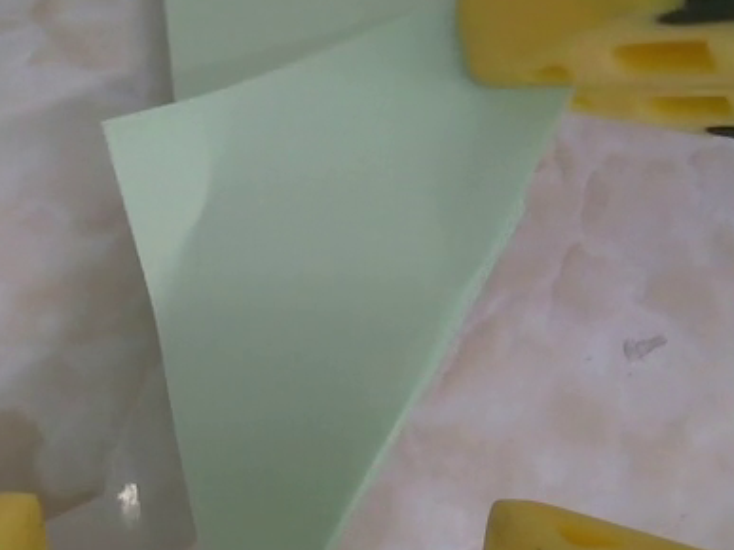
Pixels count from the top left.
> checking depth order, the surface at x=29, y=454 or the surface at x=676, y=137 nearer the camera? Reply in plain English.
Between the surface at x=29, y=454 and the surface at x=676, y=137, the one closer to the camera is the surface at x=29, y=454.
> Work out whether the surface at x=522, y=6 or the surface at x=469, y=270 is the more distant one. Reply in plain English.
Between the surface at x=469, y=270 and the surface at x=522, y=6, the one that lies farther from the camera is the surface at x=469, y=270.
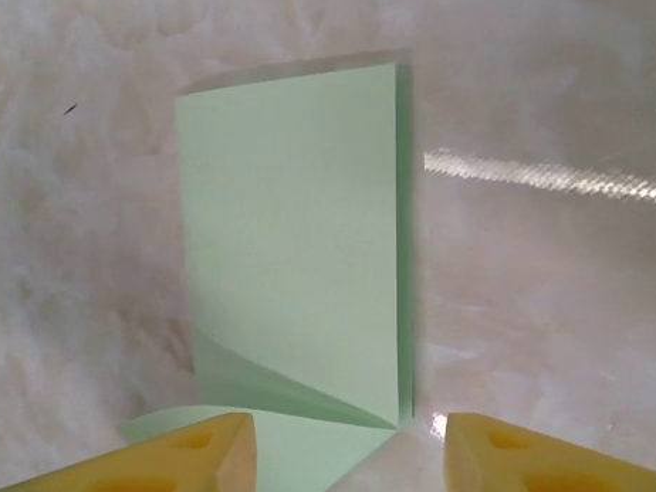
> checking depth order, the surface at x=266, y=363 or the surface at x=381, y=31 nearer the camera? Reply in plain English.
Between the surface at x=266, y=363 and the surface at x=381, y=31, the one closer to the camera is the surface at x=381, y=31.
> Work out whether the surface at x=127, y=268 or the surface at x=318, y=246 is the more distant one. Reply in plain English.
Between the surface at x=318, y=246 and the surface at x=127, y=268, the one that lies farther from the camera is the surface at x=127, y=268.
